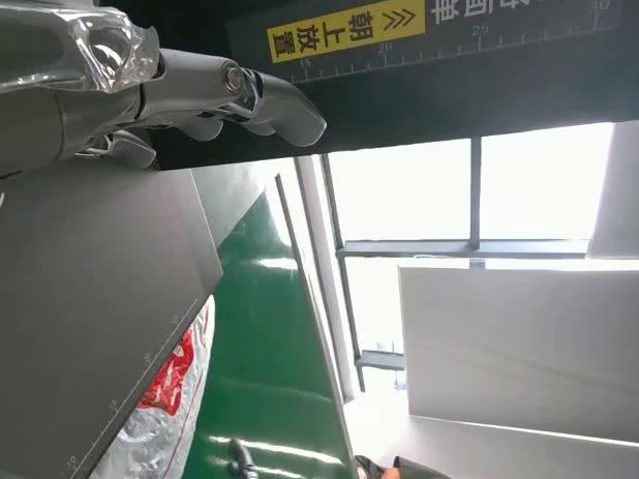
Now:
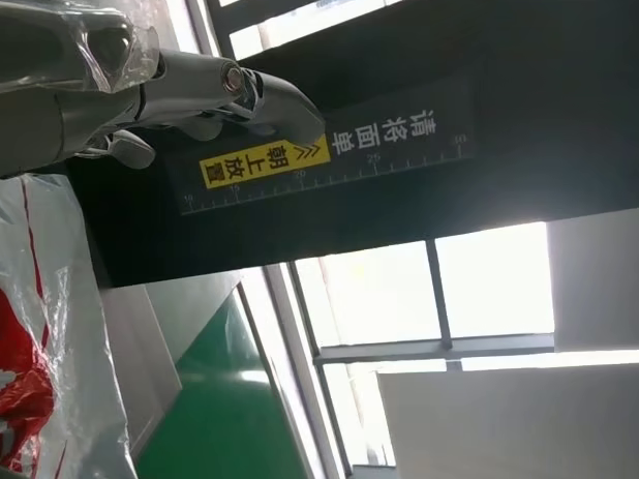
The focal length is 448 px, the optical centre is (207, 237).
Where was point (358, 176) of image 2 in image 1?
[456, 52]
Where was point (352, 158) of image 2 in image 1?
[452, 30]
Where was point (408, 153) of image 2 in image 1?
[525, 25]
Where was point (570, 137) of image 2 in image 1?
out of view
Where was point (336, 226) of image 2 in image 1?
[418, 111]
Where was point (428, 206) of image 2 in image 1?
[535, 91]
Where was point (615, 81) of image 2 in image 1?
out of view
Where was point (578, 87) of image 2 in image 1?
out of view
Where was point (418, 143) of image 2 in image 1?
[542, 10]
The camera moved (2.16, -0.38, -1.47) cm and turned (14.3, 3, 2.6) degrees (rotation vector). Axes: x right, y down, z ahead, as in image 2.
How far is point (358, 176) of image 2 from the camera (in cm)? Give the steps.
Match in image 1: (456, 52)
Lens distortion: small
Without the rotation = (456, 52) rotated by (-14.3, -3, -2.6) degrees = (405, 167)
Shift in x = 405 - 358 = 47 px
Pixels from centre = 405 - 207 = 198 px
Depth = (focal length × move right - pixels from centre × move ahead) / shift = (448 × 2.16 - 198 × (-1.47)) / 47 = (967.68 - (-291.06)) / 47 = 1258.74 / 47 = 26.8 cm
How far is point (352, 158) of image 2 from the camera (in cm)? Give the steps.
Match in image 1: (452, 30)
Lens distortion: small
Without the rotation = (452, 30) rotated by (-14.3, -3, -2.6) degrees = (399, 148)
Shift in x = 399 - 352 = 47 px
Pixels from centre = 399 - 207 = 192 px
Depth = (focal length × move right - pixels from centre × move ahead) / shift = (448 × 2.16 - 192 × (-1.47)) / 47 = (967.68 - (-282.24)) / 47 = 1249.92 / 47 = 26.6 cm
